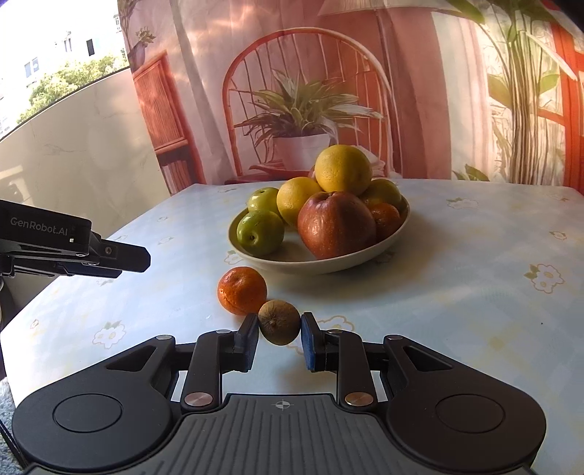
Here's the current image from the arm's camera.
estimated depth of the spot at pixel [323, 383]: 14.7 cm
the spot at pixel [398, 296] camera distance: 19.2 cm
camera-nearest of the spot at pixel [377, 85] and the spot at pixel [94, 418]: the spot at pixel [94, 418]
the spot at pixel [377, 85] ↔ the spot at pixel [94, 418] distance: 58.0 cm
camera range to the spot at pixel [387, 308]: 18.5 cm
